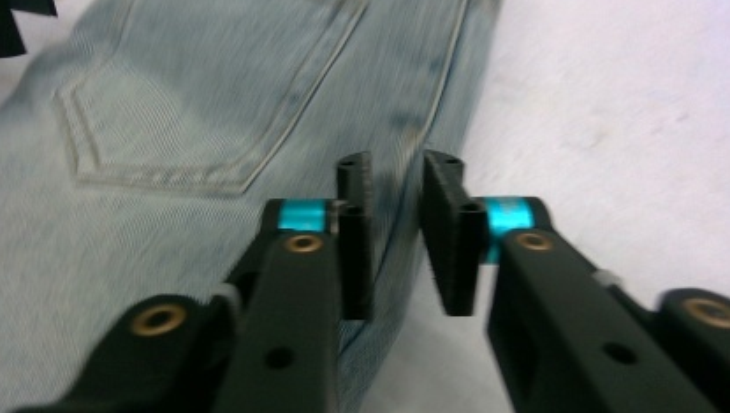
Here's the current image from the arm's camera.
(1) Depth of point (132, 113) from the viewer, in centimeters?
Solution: It's roughly 18.2 cm from the lens.
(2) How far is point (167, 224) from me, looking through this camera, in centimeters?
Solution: That's 15.4 cm.
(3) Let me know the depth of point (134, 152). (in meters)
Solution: Somewhere near 0.174 m.
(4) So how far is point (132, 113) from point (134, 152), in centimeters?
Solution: That's roughly 2.2 cm.
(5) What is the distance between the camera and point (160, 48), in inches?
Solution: Roughly 7.4 in from the viewpoint.
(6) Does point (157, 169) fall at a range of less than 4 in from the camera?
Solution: nope
